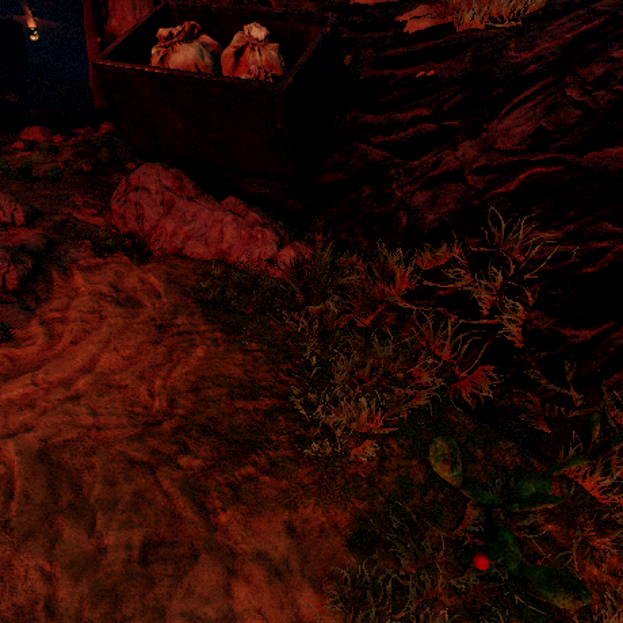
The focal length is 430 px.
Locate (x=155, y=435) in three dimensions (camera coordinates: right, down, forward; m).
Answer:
(-0.71, 0.57, 1.89)

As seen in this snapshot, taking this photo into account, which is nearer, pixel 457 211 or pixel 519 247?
pixel 519 247

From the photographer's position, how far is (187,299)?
8.88 feet

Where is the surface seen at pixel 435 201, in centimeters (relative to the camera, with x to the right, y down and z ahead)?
(81, -71, 297)

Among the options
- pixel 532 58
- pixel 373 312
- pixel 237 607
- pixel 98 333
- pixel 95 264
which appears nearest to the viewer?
pixel 237 607

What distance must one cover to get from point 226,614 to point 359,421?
993 mm

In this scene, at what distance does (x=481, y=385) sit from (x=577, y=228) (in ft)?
3.23

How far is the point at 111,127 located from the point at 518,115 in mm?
4950

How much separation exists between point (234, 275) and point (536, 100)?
7.42ft

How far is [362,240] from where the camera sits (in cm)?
318

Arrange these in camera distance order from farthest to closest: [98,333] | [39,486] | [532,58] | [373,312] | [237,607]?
[532,58], [373,312], [98,333], [39,486], [237,607]

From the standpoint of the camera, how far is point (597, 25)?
124 inches

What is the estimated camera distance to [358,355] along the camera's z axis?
2.40 meters

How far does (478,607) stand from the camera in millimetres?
1386

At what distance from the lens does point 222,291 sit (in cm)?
268

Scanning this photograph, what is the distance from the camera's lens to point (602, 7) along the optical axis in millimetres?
3287

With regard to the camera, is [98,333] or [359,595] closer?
[359,595]

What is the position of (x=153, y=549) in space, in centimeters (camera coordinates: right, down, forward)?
(-56, 85, 145)

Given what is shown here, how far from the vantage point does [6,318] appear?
247cm

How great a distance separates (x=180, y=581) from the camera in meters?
1.36

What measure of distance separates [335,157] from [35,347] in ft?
8.81

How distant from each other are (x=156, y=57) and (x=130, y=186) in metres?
0.89

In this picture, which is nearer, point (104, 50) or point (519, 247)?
point (519, 247)
